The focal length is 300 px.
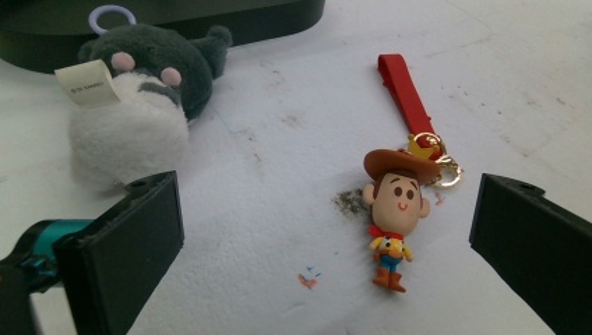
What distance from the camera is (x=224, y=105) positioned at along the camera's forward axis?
212mm

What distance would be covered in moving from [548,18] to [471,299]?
42.0cm

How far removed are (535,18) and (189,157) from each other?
45.5cm

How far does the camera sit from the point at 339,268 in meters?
0.151

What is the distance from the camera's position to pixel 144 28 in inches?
6.43

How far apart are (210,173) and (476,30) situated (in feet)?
1.116

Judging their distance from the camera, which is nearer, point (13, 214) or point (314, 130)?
point (13, 214)

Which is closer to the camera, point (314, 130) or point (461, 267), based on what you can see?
point (461, 267)

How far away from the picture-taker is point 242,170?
180 mm

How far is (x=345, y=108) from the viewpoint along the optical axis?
0.227 metres

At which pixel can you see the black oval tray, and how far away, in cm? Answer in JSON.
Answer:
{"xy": [173, 21], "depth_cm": 21.6}

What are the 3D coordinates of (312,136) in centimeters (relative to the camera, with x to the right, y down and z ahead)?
(1.1, -2.1, 20.5)

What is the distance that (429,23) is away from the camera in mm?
334

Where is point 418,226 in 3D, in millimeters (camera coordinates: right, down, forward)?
(69, 34, 172)

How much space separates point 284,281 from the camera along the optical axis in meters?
0.144

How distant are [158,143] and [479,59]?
0.308m

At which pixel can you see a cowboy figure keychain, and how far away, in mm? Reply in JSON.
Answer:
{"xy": [390, 210], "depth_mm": 152}

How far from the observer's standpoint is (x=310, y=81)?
24.1cm

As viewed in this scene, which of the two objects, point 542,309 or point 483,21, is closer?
point 542,309
